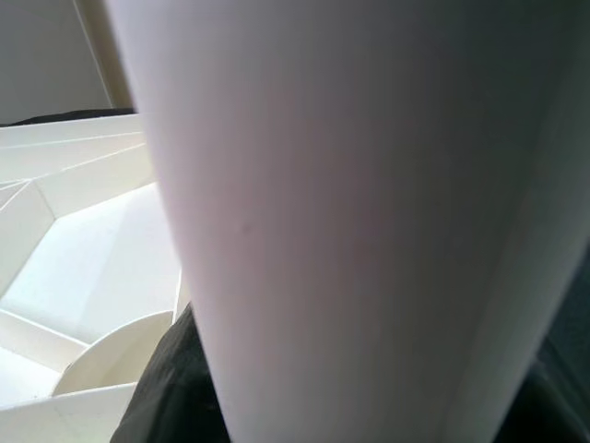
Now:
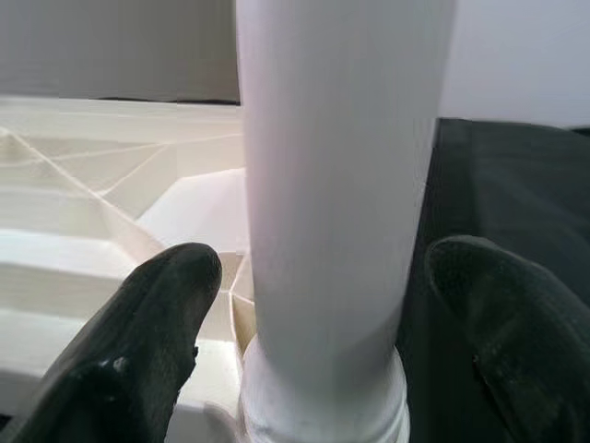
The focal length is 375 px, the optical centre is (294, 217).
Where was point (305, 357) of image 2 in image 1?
out of view
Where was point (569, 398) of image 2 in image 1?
on the gripper
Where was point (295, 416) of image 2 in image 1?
out of view
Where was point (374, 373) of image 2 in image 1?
out of view
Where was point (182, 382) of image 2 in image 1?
on the gripper
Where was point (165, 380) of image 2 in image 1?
on the gripper
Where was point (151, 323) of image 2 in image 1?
on the gripper
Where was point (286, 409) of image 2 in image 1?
out of view
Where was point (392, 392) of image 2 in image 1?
out of view
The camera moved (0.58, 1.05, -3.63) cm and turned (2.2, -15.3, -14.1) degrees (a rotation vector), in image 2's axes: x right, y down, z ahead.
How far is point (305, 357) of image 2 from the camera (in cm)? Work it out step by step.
Same point in image 1: out of view, so can't triangulate
Estimated depth ≈ 8.5 cm
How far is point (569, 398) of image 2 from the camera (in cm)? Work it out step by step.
Same point in image 1: it moves with the camera, so can't triangulate
Estimated depth ≈ 5.6 cm
